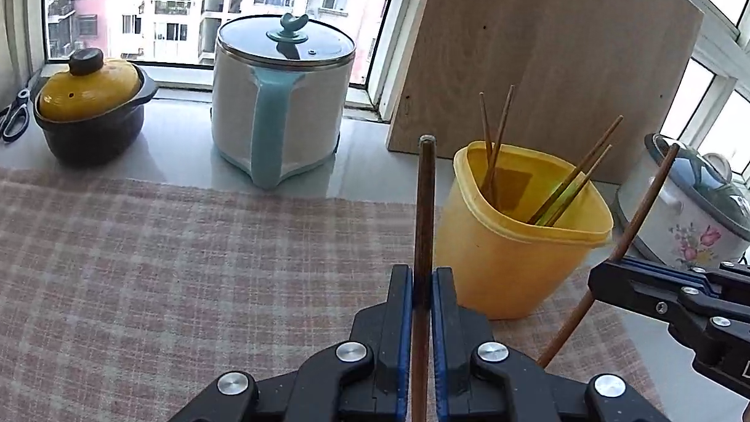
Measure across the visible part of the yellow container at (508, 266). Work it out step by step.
Physical size ≈ 16.8 cm
Opposite edges: (503, 318), (542, 153)
Size in pixels = √((542 − 503)² + (318 − 153)²) = 170 px
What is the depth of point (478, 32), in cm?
48.7
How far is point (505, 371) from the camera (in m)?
0.071
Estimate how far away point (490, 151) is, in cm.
33.8
